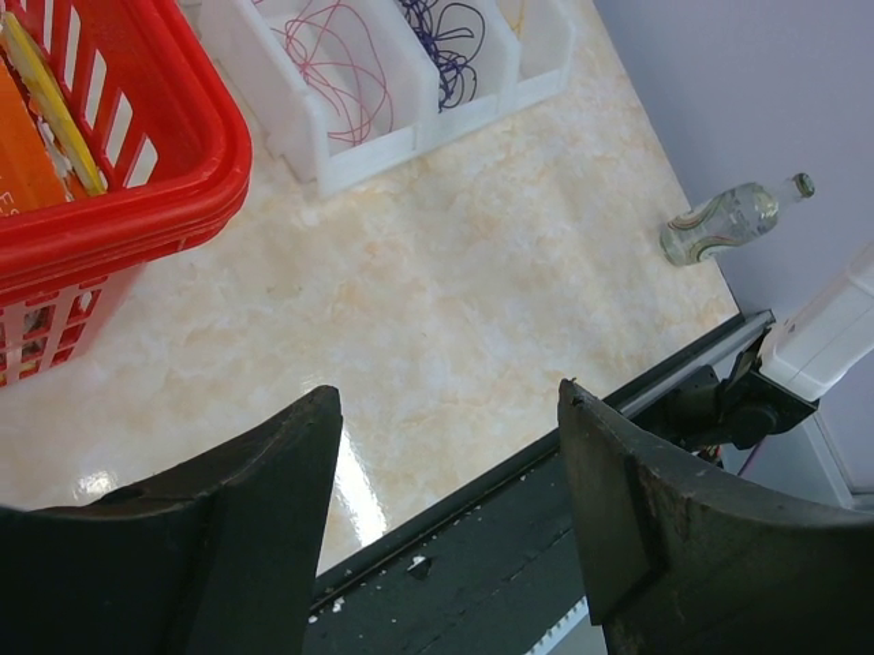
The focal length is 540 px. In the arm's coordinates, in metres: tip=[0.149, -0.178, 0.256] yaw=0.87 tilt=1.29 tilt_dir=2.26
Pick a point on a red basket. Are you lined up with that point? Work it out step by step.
Red basket: at (161, 126)
Spot straight below the gripper: (250, 473)
Offset right in the picture ~ -0.083 m
Offset up in the picture ~ 0.074 m
Picture right, in the arm's axes = (cos(yaw), sin(yaw)) = (cos(0.87), sin(0.87)) = (0.645, 0.764)
Picture up, in the arm's axes = (-sin(yaw), cos(yaw)) = (-0.764, 0.645)
Move = offset right * picture right + offset up * picture up = -0.083 * (0.645, 0.764) + 0.074 * (-0.764, 0.645) = (-0.110, -0.016) m
New position = tip + move = (0.149, -0.178) + (-0.110, -0.016) = (0.039, -0.194) m
Distance to move = sqrt((-0.110)**2 + (-0.016)**2) = 0.111 m
Lined up (within 0.02 m)? 0.111 >= 0.02, so no
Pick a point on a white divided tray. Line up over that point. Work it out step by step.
White divided tray: at (337, 81)
Spot straight below the gripper: (250, 473)
Offset right in the picture ~ 0.026 m
Offset up in the picture ~ 0.332 m
Picture right, in the arm's axes = (cos(yaw), sin(yaw)) = (cos(0.87), sin(0.87)) = (0.645, 0.764)
Picture up, in the arm's axes = (-sin(yaw), cos(yaw)) = (-0.764, 0.645)
Move = offset right * picture right + offset up * picture up = 0.026 * (0.645, 0.764) + 0.332 * (-0.764, 0.645) = (-0.237, 0.234) m
New position = tip + move = (0.149, -0.178) + (-0.237, 0.234) = (-0.088, 0.056) m
Distance to move = sqrt((-0.237)**2 + 0.234**2) = 0.333 m
Lined up to begin with (within 0.02 m)? 0.333 >= 0.02, so no
